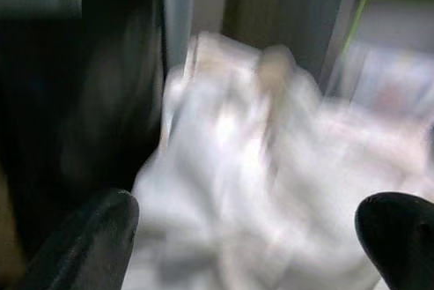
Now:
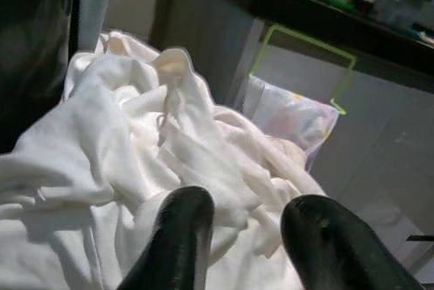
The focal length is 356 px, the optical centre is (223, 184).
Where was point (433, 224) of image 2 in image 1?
out of view
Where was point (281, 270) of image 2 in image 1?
out of view
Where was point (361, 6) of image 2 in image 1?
out of view
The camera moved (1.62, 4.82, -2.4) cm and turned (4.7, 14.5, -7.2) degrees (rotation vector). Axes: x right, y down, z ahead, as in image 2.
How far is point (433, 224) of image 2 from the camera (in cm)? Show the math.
In image 1: out of view, so can't triangulate
Depth by eye ~ 104.6 cm
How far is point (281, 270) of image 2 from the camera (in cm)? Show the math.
In image 1: out of view, so can't triangulate
Depth by eye ~ 27.7 cm
